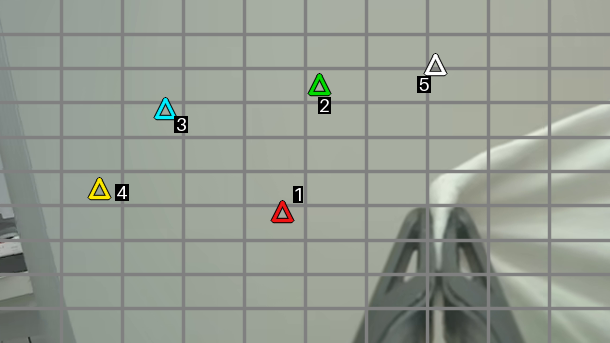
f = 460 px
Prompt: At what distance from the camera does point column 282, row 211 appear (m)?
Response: Around 0.381 metres.

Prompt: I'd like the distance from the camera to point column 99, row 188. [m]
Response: Around 0.401 metres.

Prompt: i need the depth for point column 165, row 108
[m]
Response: Around 0.376 metres.

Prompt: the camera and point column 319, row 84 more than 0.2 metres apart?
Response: Yes.

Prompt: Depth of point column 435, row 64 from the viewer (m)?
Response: Around 0.331 metres.

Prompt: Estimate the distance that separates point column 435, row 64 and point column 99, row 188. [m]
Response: Around 0.276 metres.

